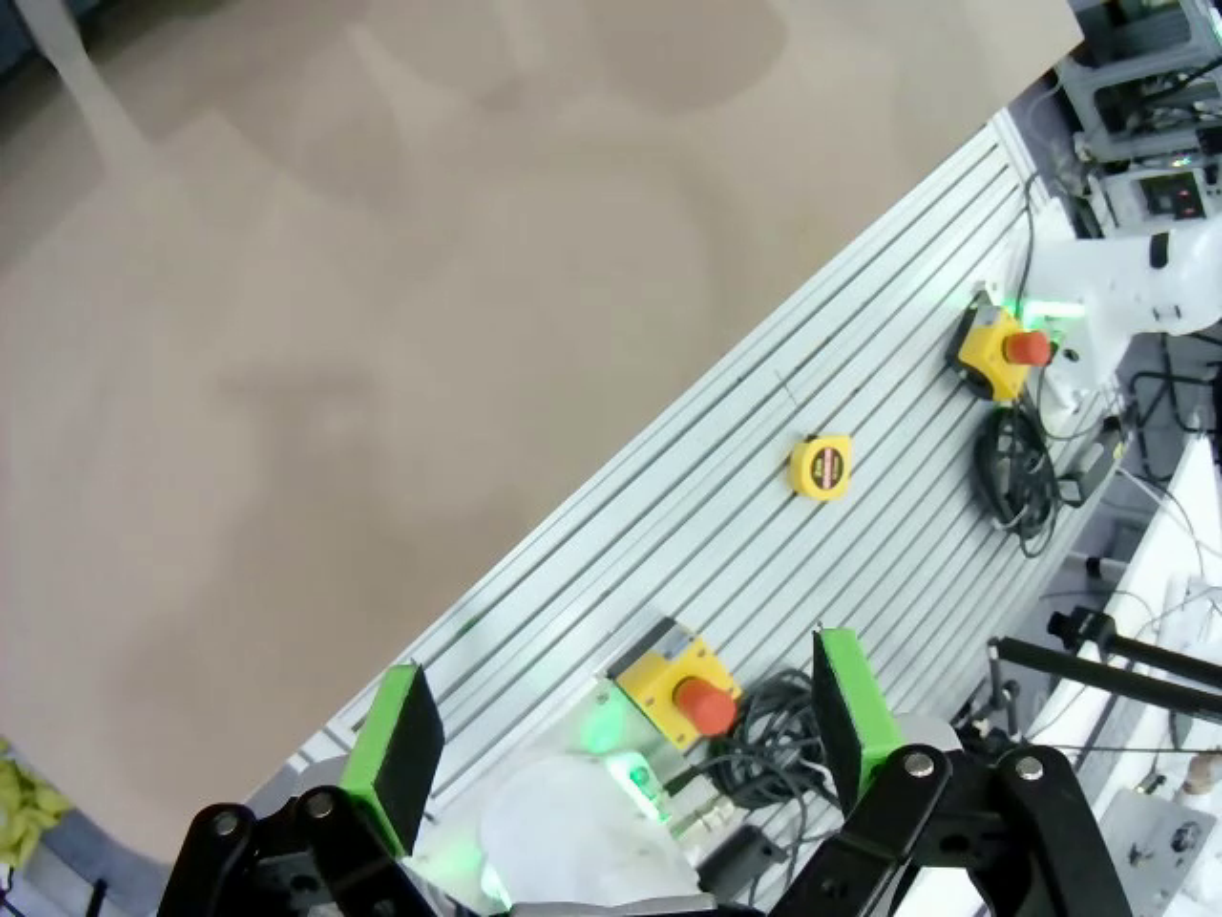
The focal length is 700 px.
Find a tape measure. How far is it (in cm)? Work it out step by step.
Pixel: (821, 459)
Opposite edges: (820, 436), (820, 499)
Apparent span = 499 - 436 = 63 px
True span ≈ 5.7 cm
Depth = focal length × true span / apparent span = 700 × 5.7 / 63 = 63.3 cm
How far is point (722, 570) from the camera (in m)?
0.61
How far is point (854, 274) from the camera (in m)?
0.63
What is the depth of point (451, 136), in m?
0.35
